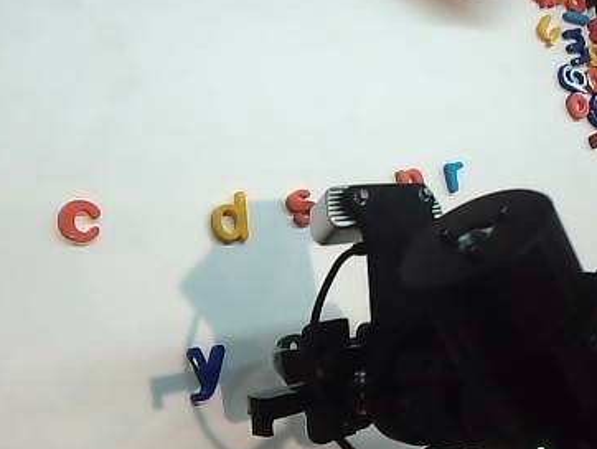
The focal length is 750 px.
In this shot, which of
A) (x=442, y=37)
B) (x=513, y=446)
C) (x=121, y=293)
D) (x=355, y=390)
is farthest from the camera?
(x=442, y=37)

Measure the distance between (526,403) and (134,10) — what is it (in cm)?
34.9

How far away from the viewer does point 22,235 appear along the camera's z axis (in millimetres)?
422

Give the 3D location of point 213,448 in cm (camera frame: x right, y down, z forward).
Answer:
(-5.1, 13.4, 44.7)

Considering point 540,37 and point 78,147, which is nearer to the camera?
point 78,147

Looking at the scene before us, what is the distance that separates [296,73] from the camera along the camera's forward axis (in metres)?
0.535

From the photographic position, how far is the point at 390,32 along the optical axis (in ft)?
1.928

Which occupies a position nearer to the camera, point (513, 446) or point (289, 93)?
point (513, 446)

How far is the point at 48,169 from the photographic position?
436 mm

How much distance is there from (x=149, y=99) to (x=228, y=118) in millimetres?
53

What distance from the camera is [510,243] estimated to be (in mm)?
253

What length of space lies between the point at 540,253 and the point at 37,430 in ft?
0.944

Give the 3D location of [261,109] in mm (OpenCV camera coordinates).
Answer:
(-25, -78, 515)

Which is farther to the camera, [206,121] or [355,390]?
[206,121]

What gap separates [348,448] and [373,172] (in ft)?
0.676

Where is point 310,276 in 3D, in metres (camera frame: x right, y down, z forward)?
(0.008, 0.035, 0.506)

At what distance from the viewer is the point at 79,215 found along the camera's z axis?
43.7 centimetres

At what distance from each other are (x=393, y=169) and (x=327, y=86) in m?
0.078

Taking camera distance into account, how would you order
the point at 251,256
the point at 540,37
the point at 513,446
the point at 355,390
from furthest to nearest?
the point at 540,37 > the point at 251,256 > the point at 355,390 > the point at 513,446

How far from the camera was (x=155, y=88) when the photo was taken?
1.576 feet

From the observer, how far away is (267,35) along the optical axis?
1.740 ft

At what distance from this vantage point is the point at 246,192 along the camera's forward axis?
0.496m

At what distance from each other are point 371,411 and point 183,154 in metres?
0.211
